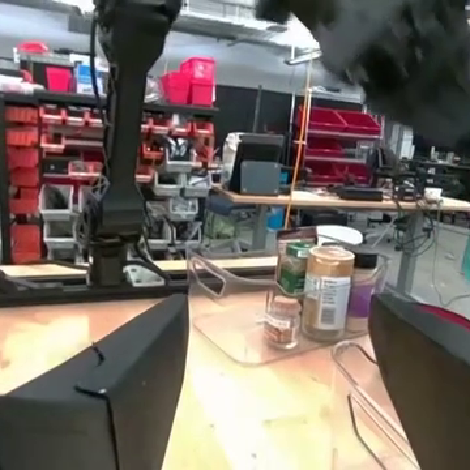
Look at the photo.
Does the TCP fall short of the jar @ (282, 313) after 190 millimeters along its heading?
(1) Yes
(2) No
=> 1
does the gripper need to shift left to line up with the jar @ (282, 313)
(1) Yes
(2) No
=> 2
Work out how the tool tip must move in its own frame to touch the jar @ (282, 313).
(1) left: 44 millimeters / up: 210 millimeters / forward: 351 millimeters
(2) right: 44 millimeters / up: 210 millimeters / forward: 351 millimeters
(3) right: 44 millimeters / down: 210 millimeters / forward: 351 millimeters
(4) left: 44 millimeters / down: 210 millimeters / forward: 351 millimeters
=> 3
